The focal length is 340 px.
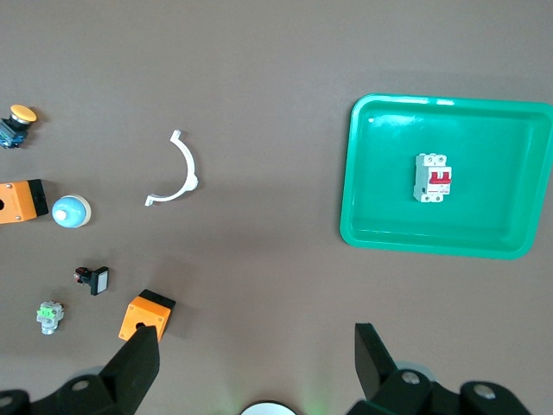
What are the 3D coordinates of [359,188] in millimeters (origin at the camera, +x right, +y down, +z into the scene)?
(145, -36, 603)

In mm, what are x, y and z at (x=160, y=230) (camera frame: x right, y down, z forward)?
(-230, 42, 650)

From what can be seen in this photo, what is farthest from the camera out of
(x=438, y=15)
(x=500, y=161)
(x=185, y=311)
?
(x=185, y=311)

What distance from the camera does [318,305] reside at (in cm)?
65.7

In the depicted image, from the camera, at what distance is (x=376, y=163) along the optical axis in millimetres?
592

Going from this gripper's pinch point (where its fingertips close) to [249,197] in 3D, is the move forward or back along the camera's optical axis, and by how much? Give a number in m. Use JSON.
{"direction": "forward", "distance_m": 0.458}

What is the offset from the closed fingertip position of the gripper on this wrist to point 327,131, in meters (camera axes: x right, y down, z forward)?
(0.096, -0.195, 0.423)

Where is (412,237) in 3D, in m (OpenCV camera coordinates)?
(0.243, 0.051, 0.604)

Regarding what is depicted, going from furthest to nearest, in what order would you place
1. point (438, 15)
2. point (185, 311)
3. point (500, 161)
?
point (185, 311)
point (500, 161)
point (438, 15)

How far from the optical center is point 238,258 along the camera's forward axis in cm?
64.9

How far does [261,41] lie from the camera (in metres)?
0.56

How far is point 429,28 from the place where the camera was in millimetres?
538

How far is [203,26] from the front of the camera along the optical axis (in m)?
0.56

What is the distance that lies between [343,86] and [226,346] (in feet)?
1.82

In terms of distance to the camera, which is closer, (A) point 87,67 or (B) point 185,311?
(A) point 87,67

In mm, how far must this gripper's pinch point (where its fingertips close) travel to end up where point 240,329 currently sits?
555

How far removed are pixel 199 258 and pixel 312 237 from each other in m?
0.23

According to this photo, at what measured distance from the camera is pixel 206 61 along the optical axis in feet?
1.89

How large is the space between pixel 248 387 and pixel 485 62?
76.0 cm

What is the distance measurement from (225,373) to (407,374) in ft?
2.27

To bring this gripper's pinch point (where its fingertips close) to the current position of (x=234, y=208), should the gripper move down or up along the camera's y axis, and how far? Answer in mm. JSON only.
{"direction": "up", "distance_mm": 60}

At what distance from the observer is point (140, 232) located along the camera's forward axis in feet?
2.15

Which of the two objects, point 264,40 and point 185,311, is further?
point 185,311

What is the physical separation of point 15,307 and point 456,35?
39.50 inches

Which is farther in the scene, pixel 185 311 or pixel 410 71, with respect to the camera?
pixel 185 311

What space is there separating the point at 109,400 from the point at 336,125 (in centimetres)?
54.9

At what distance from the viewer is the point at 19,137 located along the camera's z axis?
61.5 cm
